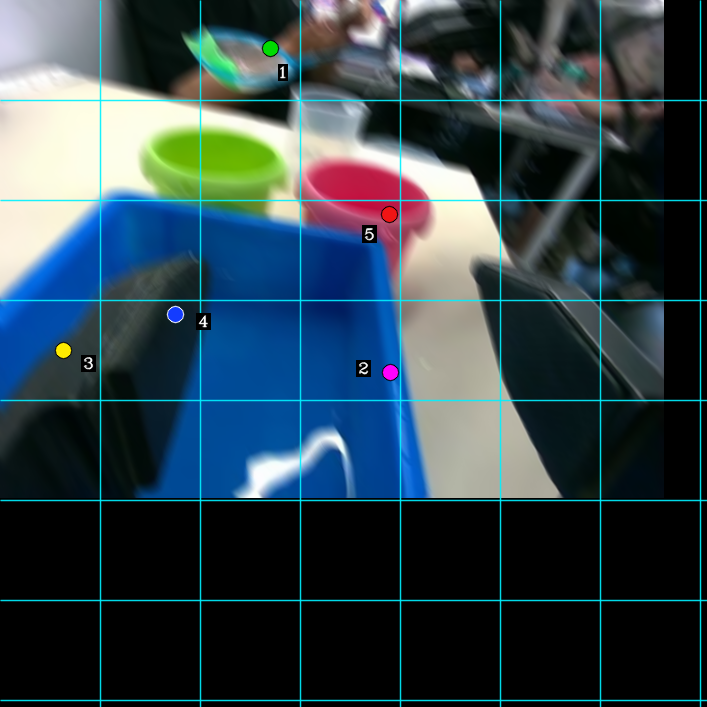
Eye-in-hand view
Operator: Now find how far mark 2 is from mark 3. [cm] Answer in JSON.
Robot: {"answer_cm": 16.2}
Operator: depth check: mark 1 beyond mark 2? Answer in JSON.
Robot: {"answer": true}
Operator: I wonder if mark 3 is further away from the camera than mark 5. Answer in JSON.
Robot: {"answer": false}
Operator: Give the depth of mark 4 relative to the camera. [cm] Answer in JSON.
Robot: {"answer_cm": 7.5}
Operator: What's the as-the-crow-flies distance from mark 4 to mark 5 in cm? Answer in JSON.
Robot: {"answer_cm": 34.9}
